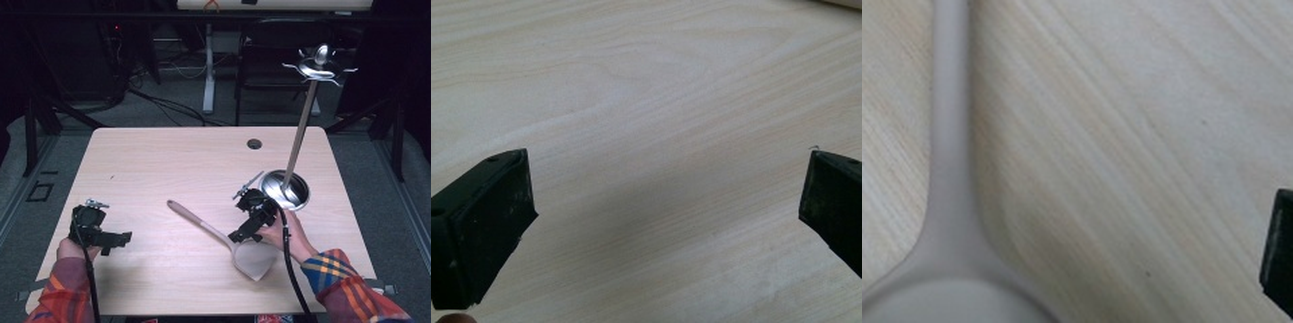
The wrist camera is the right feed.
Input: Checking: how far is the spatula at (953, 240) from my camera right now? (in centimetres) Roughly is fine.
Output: Approx. 14cm
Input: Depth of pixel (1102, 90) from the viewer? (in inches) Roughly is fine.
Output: Approx. 6in
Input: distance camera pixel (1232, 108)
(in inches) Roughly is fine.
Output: Approx. 6in
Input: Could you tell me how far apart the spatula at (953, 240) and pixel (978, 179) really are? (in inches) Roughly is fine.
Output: Approx. 1in
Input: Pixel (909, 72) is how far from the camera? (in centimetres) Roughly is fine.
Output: Approx. 16cm
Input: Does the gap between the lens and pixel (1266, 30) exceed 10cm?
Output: Yes
